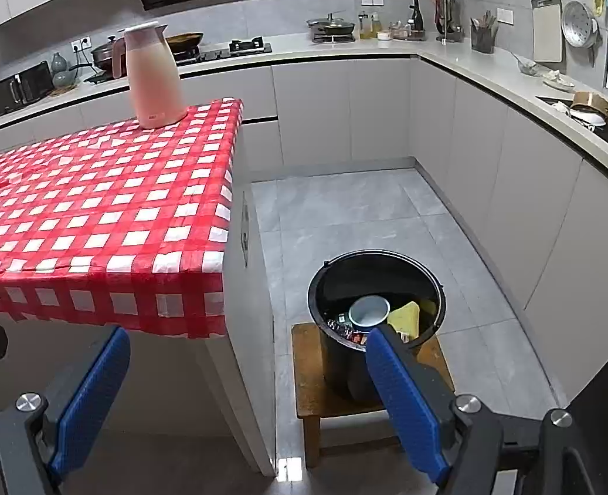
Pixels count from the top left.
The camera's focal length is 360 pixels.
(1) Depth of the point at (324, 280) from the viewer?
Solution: 66.6 centimeters
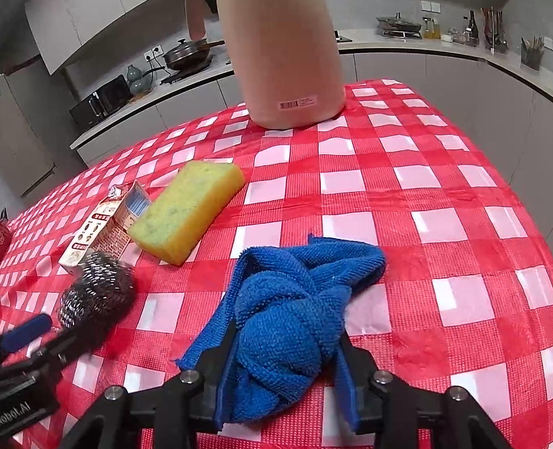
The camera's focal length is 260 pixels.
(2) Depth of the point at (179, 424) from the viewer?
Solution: 4.9 centimeters
